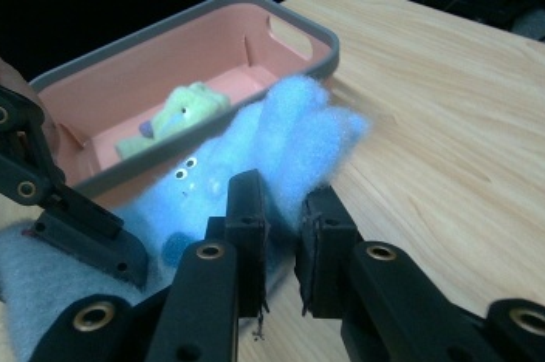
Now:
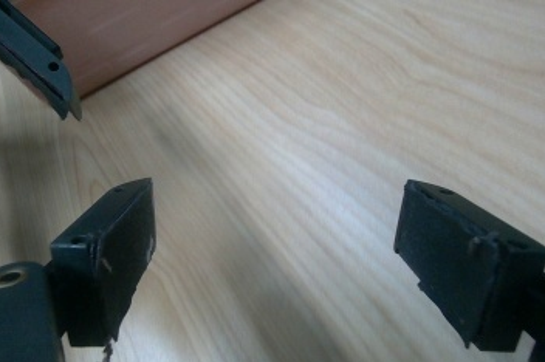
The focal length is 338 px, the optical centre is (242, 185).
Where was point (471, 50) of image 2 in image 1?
[462, 256]
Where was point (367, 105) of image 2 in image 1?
hidden
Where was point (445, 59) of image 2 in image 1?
[440, 262]
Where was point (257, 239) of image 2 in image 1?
out of view
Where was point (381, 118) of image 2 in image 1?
hidden
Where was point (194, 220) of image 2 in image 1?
out of view
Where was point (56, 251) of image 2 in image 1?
on the gripper
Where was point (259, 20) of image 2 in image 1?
hidden
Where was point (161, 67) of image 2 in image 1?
hidden
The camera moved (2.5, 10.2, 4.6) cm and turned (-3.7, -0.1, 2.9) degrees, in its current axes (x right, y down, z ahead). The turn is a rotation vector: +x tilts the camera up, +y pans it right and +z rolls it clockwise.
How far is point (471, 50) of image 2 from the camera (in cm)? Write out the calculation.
Same point in image 1: (462, 256)
Lens distortion: small
Without the rotation = (462, 256) rotated by (3.7, 0.1, -2.9) degrees = (463, 222)
Shift in y = 222 − 50 = 172 px
Pixels from centre = 222 − 185 = 37 px
Depth = (focal length × move down − pixels from centre × move ahead) ÷ shift = (338 × 10.2 − 37 × 4.6) ÷ 172 = (3447.6 − 170.2) ÷ 172 = 3277.4 ÷ 172 = 19.1 cm
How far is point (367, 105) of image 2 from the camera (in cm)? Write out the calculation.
Same point in image 1: hidden, so can't triangulate
Depth by eye ≈ 18.0 cm
